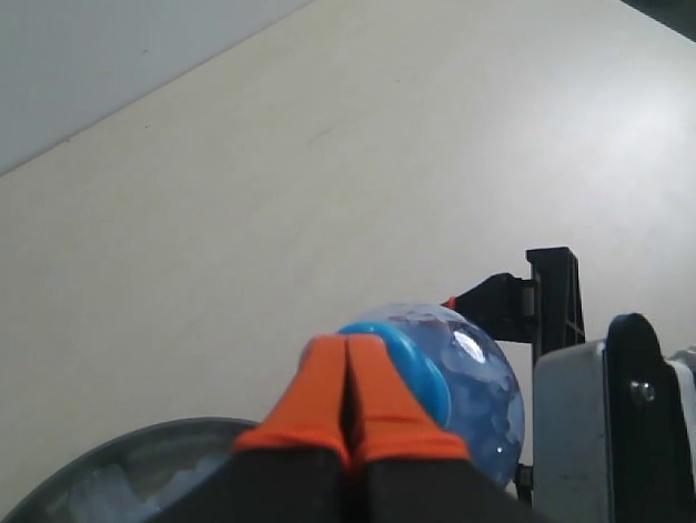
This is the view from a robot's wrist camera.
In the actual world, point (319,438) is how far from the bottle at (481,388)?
The distance separating point (319,438) and the bottle at (481,388) is roughly 0.093 m.
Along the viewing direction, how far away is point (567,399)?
The distance between the camera and point (567,399) comes out to 0.144 m.
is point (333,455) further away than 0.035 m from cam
yes
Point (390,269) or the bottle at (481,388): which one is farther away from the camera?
Comparing how far point (390,269) and the bottle at (481,388) are from the camera, the farther is point (390,269).
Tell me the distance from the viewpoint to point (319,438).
The depth of point (319,438) is 0.079 m.
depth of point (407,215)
Looking through the camera, point (407,215) is about 0.455 m away.
